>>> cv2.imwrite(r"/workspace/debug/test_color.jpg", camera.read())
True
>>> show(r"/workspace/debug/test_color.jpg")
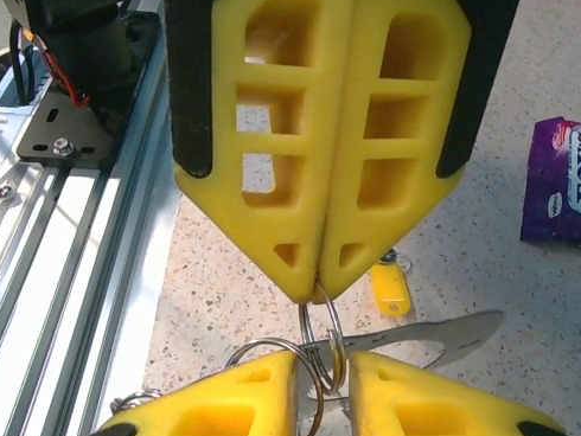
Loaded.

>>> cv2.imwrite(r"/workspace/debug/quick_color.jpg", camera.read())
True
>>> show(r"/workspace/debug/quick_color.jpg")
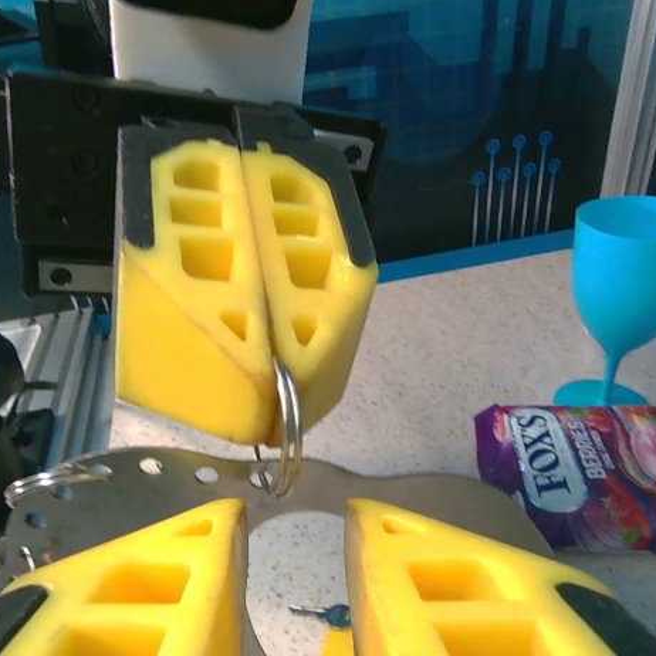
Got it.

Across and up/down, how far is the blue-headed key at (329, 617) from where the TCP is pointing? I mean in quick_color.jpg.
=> In the wrist camera view, aligning the jaws with the blue-headed key at (329, 617) takes a move of 2.2 cm to the right and 22.6 cm down.
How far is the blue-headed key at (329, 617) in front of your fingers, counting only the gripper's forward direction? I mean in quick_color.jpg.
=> Moving straight along its axis, the tool tip reaches the level of the blue-headed key at (329, 617) after 14.5 cm.
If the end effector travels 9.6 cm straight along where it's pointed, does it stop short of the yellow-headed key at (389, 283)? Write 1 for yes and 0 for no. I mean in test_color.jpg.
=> 1
